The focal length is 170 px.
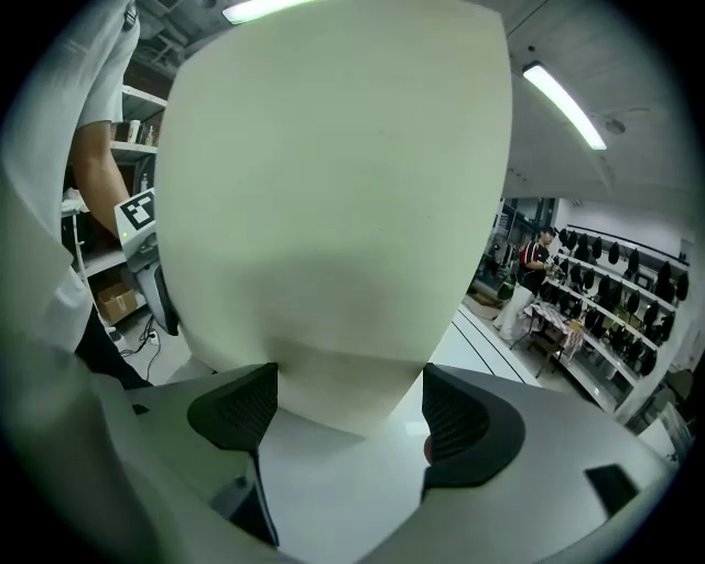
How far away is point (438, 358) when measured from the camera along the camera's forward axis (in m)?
0.280

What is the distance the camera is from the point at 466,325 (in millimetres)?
412
